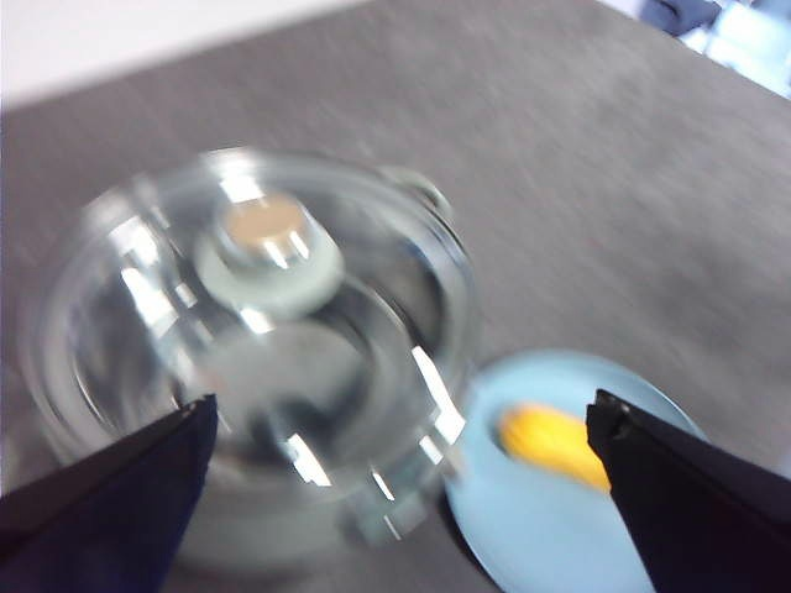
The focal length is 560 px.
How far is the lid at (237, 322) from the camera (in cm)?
30.4
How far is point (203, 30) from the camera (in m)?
0.705
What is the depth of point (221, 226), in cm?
27.4
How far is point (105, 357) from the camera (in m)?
0.314
